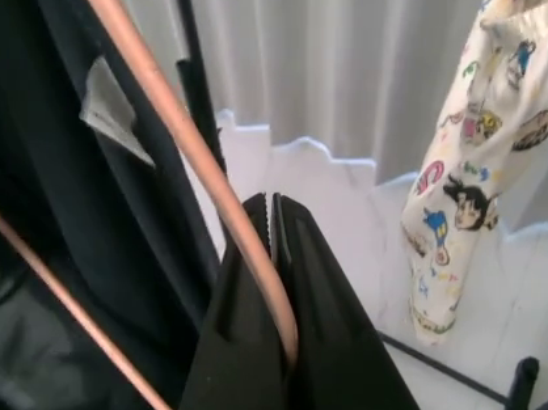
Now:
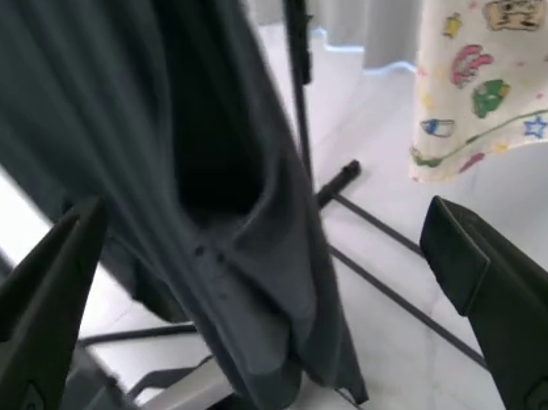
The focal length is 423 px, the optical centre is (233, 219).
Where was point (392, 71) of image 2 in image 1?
[298, 146]
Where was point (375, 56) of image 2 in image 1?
[281, 135]
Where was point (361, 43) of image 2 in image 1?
[266, 123]
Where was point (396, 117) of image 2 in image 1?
[308, 190]
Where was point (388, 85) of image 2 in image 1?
[297, 160]
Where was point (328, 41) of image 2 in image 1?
[236, 122]
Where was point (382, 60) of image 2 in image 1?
[287, 137]
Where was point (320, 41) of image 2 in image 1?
[229, 122]
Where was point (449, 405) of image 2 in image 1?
out of view
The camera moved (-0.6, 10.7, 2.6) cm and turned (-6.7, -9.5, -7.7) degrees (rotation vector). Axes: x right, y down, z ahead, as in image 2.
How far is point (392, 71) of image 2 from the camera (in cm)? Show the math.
In image 1: (298, 146)
Lens distortion: small
With the camera's turn undone = (298, 146) rotated by (6.7, 9.5, 7.7) degrees = (389, 105)
Shift in y = 105 - 71 = 34 px
Pixels from centre = 105 - 219 = -114 px
Depth = (focal length * move down - pixels from centre * move ahead) / shift = (423 * 10.7 - (-114) * 2.6) / 34 = (4526.1 - (-296.4)) / 34 = 4822.5 / 34 = 141.8 cm
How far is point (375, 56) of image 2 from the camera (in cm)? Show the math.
In image 1: (281, 135)
Lens distortion: small
With the camera's turn undone = (281, 135) rotated by (6.7, 9.5, 7.7) degrees = (372, 91)
Shift in y = 91 - 56 = 35 px
Pixels from centre = 91 - 219 = -128 px
Depth = (focal length * move down - pixels from centre * move ahead) / shift = (423 * 10.7 - (-128) * 2.6) / 35 = (4526.1 - (-332.8)) / 35 = 4858.9 / 35 = 138.8 cm
